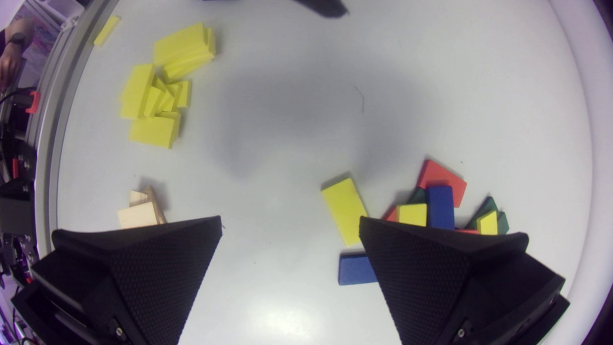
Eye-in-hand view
* **estimated depth of the point at (242, 275):** 0.146 m.
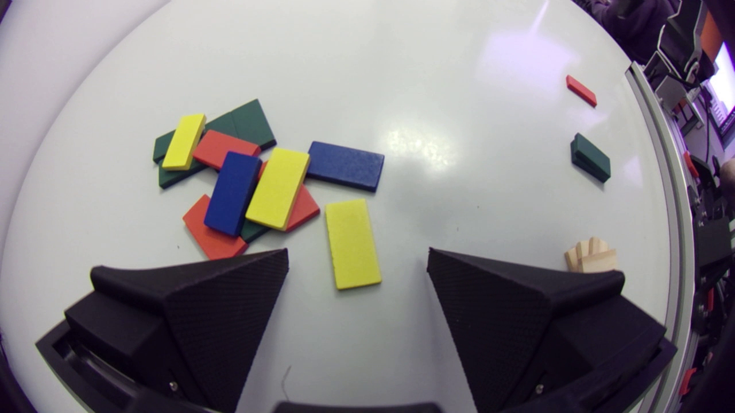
* **estimated depth of the loose yellow brick at pixel (351, 244):** 0.120 m.
